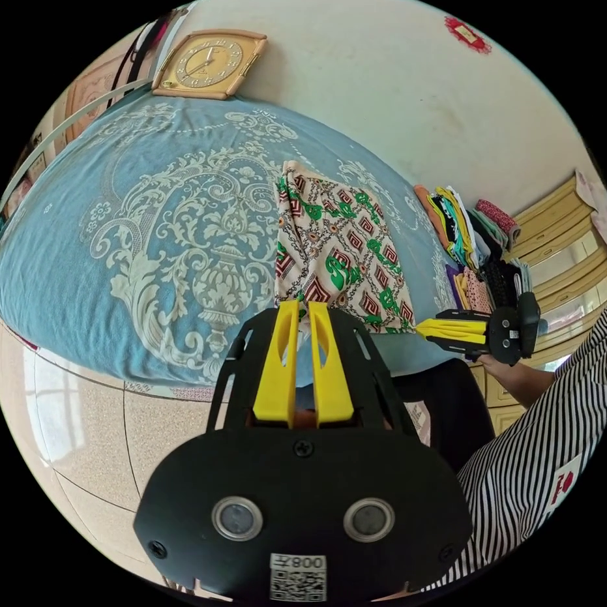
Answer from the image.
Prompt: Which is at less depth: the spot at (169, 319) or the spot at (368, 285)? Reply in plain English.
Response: The spot at (169, 319) is in front.

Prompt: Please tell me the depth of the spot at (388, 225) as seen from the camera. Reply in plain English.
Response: It's roughly 48.4 cm from the lens.

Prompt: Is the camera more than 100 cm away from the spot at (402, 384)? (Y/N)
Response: N

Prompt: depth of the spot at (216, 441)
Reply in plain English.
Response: Roughly 4.5 cm from the viewpoint.

